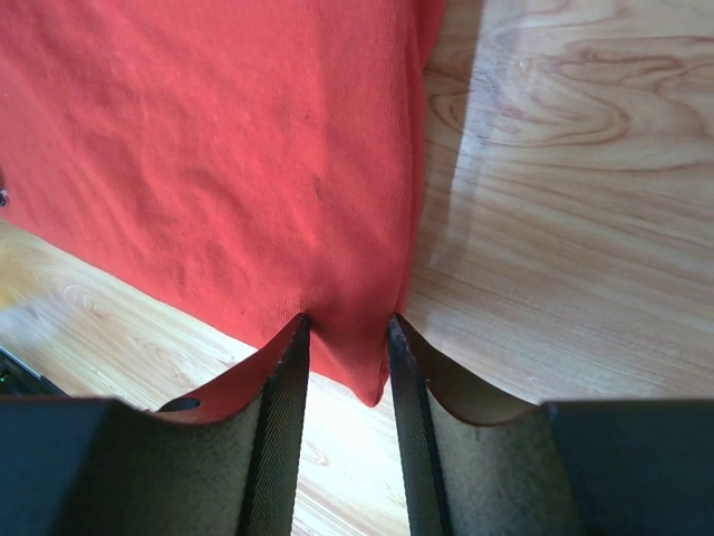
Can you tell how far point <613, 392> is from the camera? 4.9 inches.
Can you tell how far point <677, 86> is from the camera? 3.4 inches.
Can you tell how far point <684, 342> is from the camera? 4.3 inches.
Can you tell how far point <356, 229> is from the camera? 5.0 inches.
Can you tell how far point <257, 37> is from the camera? 4.6 inches.
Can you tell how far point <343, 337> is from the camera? 5.8 inches.
